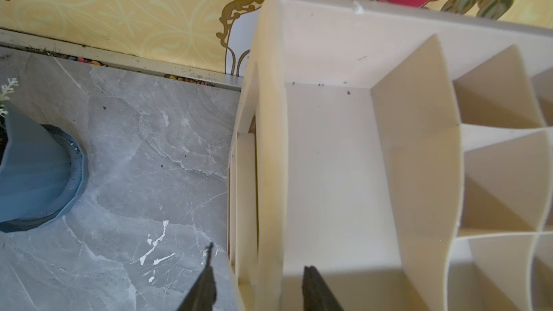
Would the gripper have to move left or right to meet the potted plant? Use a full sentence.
For alignment with the potted plant, the direction of travel is left.
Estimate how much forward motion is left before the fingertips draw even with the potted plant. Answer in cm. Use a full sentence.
Along the gripper's pointing direction, the potted plant lies ahead of the fingertips by 11.3 cm.
